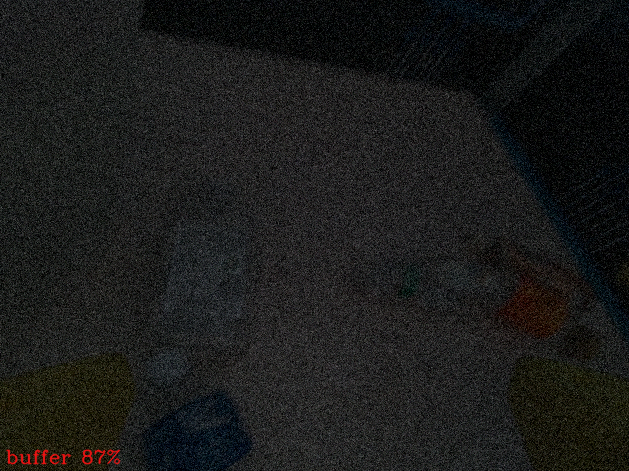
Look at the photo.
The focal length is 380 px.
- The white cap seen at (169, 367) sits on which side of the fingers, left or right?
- left
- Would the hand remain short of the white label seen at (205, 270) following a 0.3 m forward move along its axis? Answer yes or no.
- no
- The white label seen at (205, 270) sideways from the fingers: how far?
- 0.094 m left
